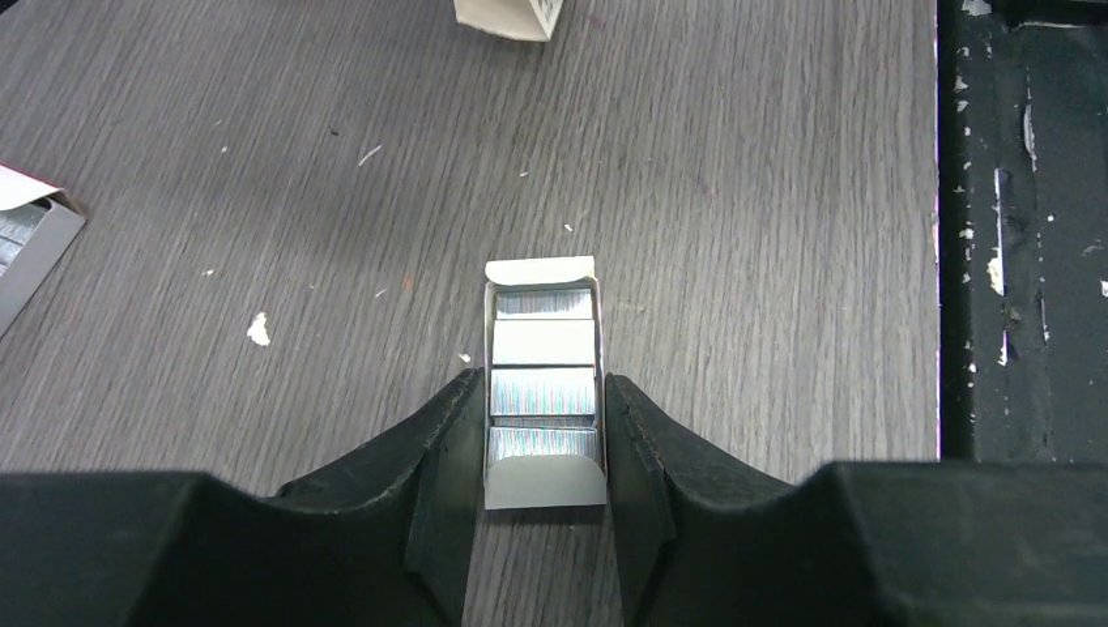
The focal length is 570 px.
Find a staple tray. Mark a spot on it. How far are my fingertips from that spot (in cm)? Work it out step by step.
Where the fingertips would meet: pixel (544, 385), depth: about 14.9 cm
Staple tray: pixel (542, 392), depth: about 14.0 cm
Forward = object depth - fingertip depth = 14.0 - 14.9 = -0.9 cm
Right of the fingertips: about 0.0 cm
Down from the fingertips: about 0.1 cm
Distance = sqrt(forward^2 + right^2 + down^2) = sqrt((-0.9)^2 + 0.0^2 + 0.1^2) = 0.9 cm
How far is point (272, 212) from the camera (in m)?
0.178
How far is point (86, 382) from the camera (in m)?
0.164
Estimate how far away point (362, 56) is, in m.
0.196
